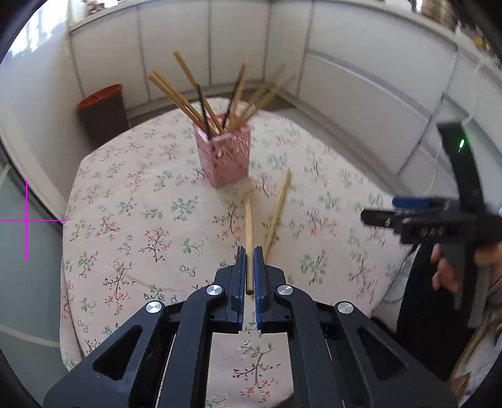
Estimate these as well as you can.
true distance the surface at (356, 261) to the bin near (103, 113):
105.5 centimeters
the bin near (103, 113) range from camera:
62.8 centimeters
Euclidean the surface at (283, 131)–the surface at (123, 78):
101.6 centimeters
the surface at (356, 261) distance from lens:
24.8 centimeters
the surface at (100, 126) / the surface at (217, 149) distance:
83.3 centimeters
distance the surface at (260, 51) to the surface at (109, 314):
149.1 centimeters
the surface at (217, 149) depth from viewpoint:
27.7 centimeters
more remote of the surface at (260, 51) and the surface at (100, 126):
The surface at (260, 51)
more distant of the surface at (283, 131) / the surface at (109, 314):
The surface at (283, 131)
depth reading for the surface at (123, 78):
73.9 centimeters
